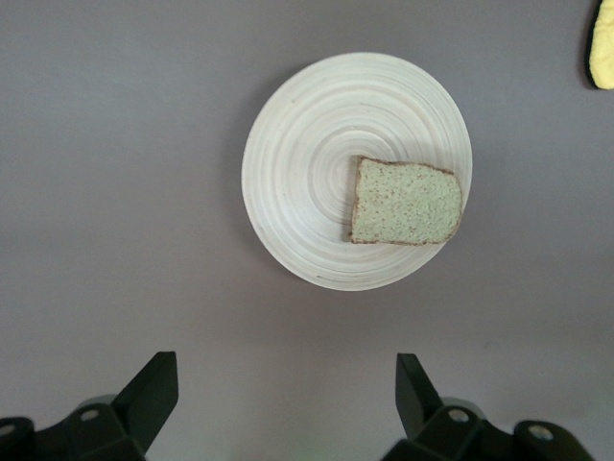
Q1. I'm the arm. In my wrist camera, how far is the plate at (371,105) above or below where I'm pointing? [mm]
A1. I'd say 199 mm up.

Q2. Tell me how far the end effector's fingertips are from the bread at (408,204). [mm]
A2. 378 mm away.

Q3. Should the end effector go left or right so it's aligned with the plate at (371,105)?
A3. I'm going with right.

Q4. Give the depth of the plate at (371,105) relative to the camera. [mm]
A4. Looks like 473 mm.

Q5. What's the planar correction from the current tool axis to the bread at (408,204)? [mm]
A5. It's 141 mm right and 74 mm up.

